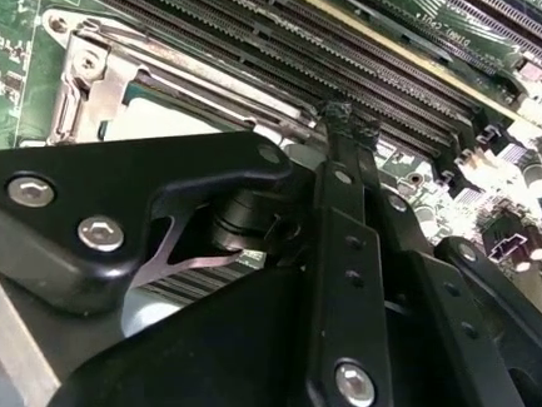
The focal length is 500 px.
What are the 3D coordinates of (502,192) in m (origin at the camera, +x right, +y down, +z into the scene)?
(0.082, -0.004, 0.172)

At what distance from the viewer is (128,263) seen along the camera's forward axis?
0.072 m

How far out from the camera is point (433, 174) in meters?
0.164

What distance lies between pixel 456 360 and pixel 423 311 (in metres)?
0.013

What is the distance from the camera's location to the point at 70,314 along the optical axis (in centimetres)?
7.3

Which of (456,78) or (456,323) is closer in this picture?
(456,323)

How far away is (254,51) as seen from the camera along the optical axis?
14.5 cm

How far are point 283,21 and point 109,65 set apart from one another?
0.055m

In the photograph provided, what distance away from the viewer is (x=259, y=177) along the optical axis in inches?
4.13

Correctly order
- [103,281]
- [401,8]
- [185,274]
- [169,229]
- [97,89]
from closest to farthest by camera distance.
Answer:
[103,281]
[169,229]
[401,8]
[97,89]
[185,274]

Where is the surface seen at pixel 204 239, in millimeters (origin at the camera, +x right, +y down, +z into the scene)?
(-14, 8, 109)

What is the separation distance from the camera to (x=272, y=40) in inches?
5.58

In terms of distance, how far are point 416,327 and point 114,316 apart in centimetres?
5.0

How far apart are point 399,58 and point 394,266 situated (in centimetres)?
6.8

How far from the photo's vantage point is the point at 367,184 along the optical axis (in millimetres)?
123

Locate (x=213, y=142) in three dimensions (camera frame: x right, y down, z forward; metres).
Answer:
(-0.012, -0.013, 0.107)

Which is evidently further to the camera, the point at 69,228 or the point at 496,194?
the point at 496,194

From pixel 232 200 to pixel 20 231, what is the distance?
0.146ft

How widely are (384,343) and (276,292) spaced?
2.0cm

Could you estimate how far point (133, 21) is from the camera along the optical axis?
5.68 inches

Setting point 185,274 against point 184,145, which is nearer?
point 184,145

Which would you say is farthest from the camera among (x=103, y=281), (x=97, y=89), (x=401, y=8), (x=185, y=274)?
(x=185, y=274)

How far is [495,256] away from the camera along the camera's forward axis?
178mm
